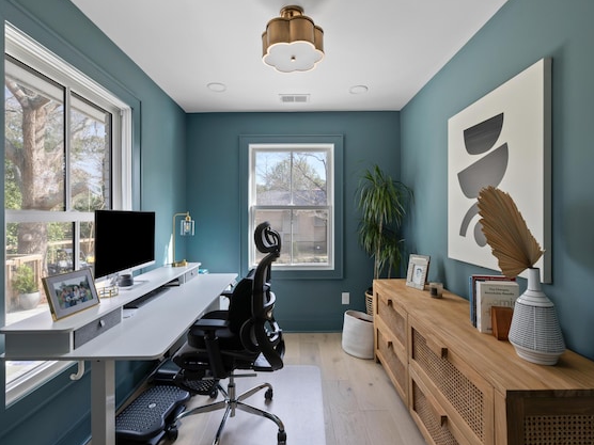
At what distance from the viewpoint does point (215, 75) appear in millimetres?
2602

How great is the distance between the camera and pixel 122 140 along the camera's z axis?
2389 millimetres

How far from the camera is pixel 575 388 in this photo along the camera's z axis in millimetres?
1028

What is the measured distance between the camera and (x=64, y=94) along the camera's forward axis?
6.00 ft

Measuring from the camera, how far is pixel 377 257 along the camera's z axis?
3.11 m

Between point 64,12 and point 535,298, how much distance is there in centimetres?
263

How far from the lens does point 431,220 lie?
107 inches

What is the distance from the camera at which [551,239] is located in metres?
1.43

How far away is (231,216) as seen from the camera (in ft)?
11.5

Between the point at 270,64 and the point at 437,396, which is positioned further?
the point at 270,64

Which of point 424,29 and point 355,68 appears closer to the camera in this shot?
point 424,29

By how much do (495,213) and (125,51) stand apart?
2.54 metres

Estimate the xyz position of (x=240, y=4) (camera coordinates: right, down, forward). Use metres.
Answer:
(-0.31, -1.22, 1.76)

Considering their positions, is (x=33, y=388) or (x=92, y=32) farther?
(x=92, y=32)

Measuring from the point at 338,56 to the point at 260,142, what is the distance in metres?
1.41

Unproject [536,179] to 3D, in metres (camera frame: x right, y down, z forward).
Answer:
(1.13, -0.20, 1.47)

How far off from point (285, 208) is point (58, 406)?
249 cm

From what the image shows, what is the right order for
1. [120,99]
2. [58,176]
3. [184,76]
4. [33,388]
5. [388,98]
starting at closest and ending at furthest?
[33,388] < [58,176] < [120,99] < [184,76] < [388,98]

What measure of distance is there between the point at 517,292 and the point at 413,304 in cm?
66

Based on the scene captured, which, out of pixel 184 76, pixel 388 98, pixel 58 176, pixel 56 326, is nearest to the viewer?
pixel 56 326

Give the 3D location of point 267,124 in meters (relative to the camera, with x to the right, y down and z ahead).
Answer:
(-0.33, -1.09, 3.49)

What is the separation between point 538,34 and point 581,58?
33cm

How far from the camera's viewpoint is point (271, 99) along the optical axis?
3127 millimetres
